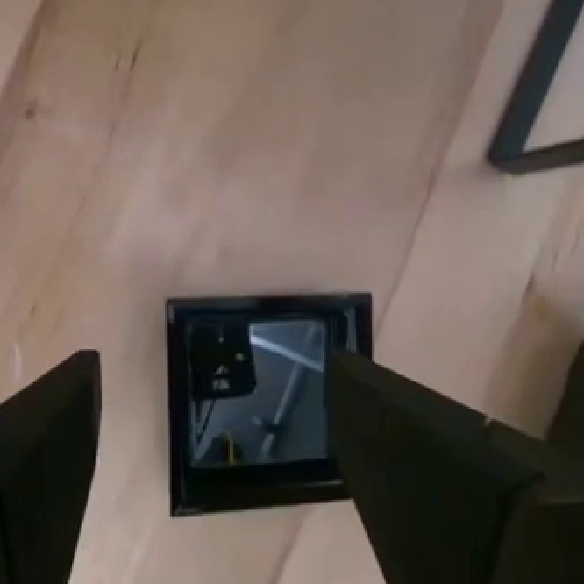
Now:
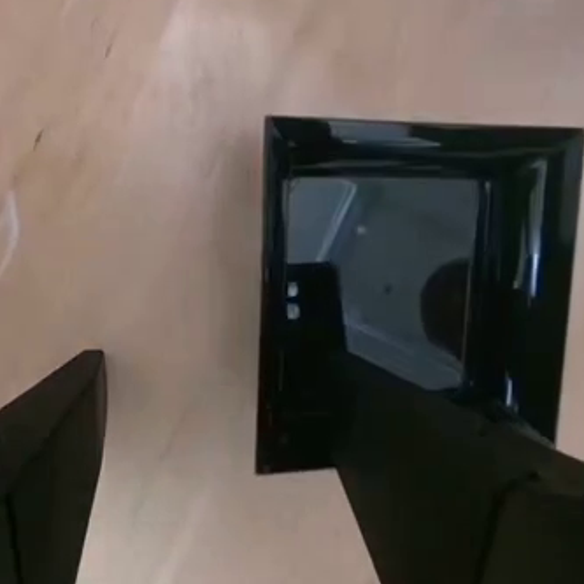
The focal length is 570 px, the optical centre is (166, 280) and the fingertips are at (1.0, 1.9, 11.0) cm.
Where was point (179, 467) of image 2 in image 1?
[125, 512]
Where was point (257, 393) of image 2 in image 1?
[169, 460]
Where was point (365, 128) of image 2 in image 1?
[228, 302]
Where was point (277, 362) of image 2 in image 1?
[179, 444]
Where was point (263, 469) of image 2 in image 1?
[175, 512]
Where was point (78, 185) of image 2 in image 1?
[58, 337]
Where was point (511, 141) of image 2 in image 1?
[328, 301]
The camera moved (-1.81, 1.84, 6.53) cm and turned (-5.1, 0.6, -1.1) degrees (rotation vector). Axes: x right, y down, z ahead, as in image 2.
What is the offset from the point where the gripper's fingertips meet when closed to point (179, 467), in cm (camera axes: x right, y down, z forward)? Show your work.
In image 1: (125, 512)
Lens distortion: small
Without the rotation = (125, 512) rotated by (5.1, -0.6, 1.1) degrees = (117, 454)
Parallax in x = 117 - 179 = -62 px
Pixels from centre = 117 - 166 = -49 px
Depth = (focal length · move right - pixels from centre · move ahead) / parallax = (570 · (-1.81) - (-49) · 6.53) / (-62) = (-1031.7 - (-319.97)) / (-62) = -711.73 / (-62) = 11.5 cm
Right of the camera = (x - centre x) · depth / focal length = (179 - 166) · 11.5 / 570 = 0.3 cm
Down from the camera = (y - centre y) · depth / focal length = (467 - 280) · 11.5 / 570 = 3.8 cm
From the fingertips = (right, down, depth) - fingertips = (0.3, 3.8, 11.5) - (1.0, 1.9, 11.0) = (-0.7, 1.9, 0.5) cm
If I closed now, would that point be between the fingertips? no
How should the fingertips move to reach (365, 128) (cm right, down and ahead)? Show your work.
In image 1: (228, 302)
Lens distortion: small
Without the rotation = (228, 302) rotated by (5.1, -0.6, 1.1) degrees = (222, 252)
Parallax in x = 222 - 365 = -143 px
Pixels from centre = 222 - 166 = 56 px
Depth = (focal length · move right - pixels from centre · move ahead) / parallax = (570 · (-1.81) - 56 · 6.53) / (-143) = (-1031.7 - 365.68) / (-143) = -1397.38 / (-143) = 9.8 cm
Right of the camera = (x - centre x) · depth / focal length = (365 - 166) · 9.8 / 570 = 3.4 cm
Down from the camera = (y - centre y) · depth / focal length = (128 - 280) · 9.8 / 570 = -2.6 cm
From the fingertips = (right, down, depth) - fingertips = (3.4, -2.6, 9.8) - (1.0, 1.9, 11.0) = (2.4, -4.5, -1.2) cm
If I closed now, would that point be between the fingertips? no
